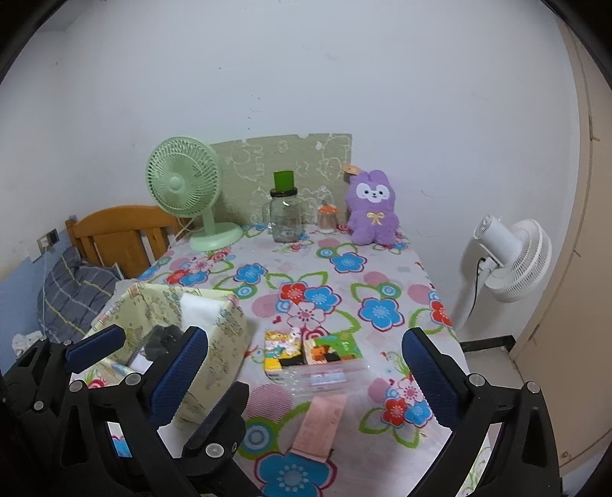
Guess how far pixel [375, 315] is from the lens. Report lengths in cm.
Pixel [375, 315] lies at roughly 38.1 centimeters from the camera.
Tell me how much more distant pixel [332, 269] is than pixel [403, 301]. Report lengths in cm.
From the camera, pixel [332, 269] is more distant than pixel [403, 301] by 10.8 centimeters.
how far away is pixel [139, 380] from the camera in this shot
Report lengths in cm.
The depth of pixel [139, 380] is 6.3 centimeters.
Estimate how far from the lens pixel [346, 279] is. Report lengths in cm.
Measured from the camera, pixel [346, 279] is 47.8 centimeters away.
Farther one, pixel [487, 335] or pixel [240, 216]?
For pixel [487, 335] versus pixel [240, 216], the deeper object is pixel [487, 335].
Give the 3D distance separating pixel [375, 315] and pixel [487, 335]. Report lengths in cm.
Straight-line distance, pixel [375, 315] to pixel [487, 335]: 108.7 centimeters.
